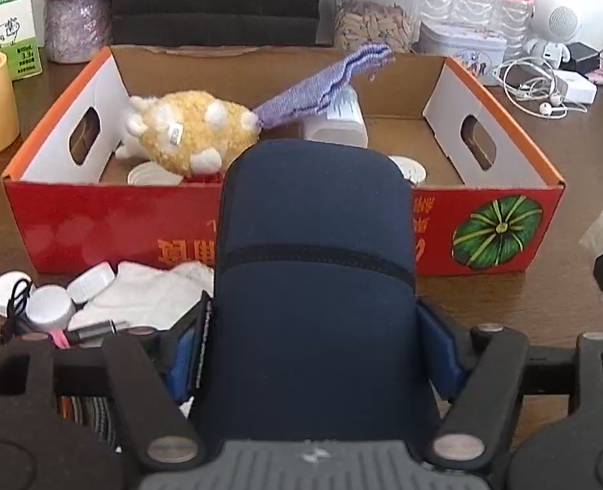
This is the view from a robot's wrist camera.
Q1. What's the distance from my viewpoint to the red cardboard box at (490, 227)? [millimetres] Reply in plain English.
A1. That's 274 millimetres.

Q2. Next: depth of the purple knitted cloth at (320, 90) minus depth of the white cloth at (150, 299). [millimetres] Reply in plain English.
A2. Roughly 71 millimetres farther from the camera.

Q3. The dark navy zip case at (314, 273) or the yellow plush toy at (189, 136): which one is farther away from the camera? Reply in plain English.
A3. The yellow plush toy.

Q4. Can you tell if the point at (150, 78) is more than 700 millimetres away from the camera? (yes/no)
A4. no

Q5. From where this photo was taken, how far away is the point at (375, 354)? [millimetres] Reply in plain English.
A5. Close to 118 millimetres.

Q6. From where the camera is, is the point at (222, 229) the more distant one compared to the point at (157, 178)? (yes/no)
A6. no

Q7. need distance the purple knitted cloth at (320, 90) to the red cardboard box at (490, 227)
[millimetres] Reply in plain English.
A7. Around 145 millimetres, point to point.

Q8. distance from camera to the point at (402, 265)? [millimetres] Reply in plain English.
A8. About 140 millimetres from the camera.

